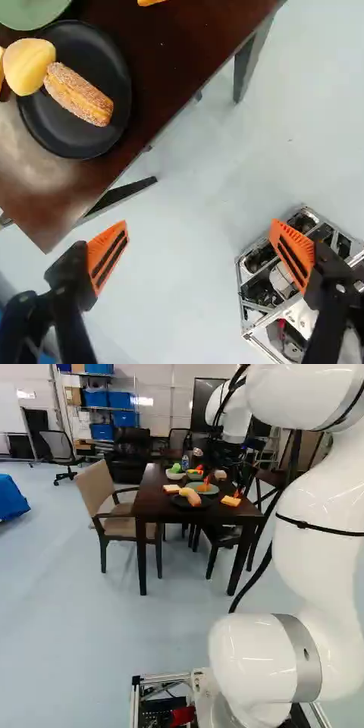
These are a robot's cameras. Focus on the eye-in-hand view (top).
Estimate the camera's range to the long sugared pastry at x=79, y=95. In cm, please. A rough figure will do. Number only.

31

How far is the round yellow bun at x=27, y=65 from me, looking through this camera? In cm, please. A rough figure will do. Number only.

31

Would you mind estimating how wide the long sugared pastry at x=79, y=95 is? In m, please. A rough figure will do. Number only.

0.06

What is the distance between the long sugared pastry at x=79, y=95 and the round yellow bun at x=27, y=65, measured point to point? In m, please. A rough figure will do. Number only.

0.12

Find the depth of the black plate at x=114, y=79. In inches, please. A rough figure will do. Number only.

14

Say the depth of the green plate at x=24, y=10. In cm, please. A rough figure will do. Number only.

33

